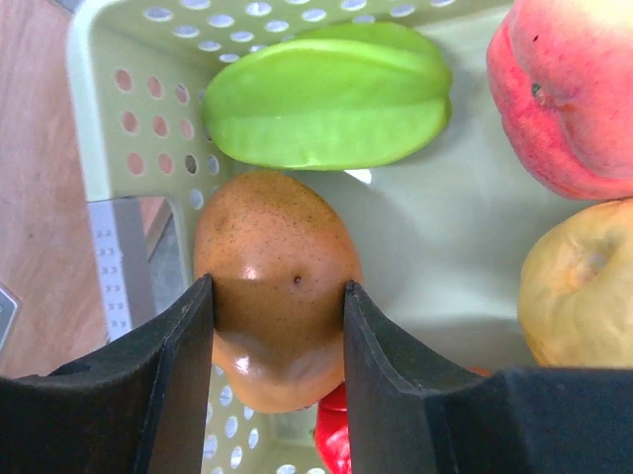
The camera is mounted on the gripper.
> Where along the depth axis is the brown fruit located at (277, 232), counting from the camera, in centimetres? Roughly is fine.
I'd say 14 centimetres.
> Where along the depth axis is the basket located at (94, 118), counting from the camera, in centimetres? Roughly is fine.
I'd say 14 centimetres.
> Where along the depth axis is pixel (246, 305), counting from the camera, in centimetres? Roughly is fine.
I'd say 13 centimetres.
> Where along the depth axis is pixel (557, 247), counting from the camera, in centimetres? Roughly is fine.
I'd say 14 centimetres.
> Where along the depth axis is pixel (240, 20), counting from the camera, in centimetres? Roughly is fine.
I'd say 15 centimetres.
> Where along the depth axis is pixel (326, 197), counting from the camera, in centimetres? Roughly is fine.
I'd say 20 centimetres.
